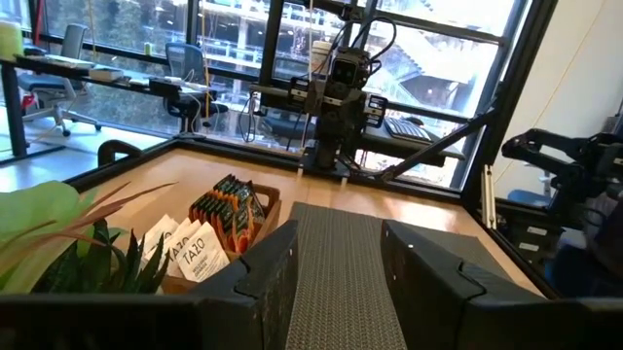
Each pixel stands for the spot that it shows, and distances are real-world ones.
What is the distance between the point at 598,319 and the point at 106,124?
4.18 meters

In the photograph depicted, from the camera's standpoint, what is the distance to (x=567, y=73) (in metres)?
2.66

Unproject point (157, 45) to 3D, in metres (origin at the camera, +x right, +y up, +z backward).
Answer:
(-1.660, 1.418, -3.305)

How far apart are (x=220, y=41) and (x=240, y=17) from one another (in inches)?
12.44

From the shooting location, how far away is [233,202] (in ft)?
1.26

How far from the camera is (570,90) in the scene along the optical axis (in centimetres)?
269.4

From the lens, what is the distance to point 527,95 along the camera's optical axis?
2725 mm

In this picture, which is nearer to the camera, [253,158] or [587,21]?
[253,158]

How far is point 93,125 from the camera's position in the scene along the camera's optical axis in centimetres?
350.8

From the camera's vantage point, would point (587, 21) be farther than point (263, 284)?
Yes

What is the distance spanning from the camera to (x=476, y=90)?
3271 mm

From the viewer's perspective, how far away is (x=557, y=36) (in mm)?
2597

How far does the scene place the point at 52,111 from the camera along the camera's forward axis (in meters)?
3.36

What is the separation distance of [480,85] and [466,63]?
26.7cm

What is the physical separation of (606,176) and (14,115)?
11.840 ft

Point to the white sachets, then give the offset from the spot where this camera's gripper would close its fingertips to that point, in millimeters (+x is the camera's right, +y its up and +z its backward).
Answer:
(184, 255), offset (-122, -47, -163)

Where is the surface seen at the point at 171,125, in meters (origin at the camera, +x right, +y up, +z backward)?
(-1.526, 0.571, -3.366)

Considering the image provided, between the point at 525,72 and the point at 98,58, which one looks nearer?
the point at 525,72
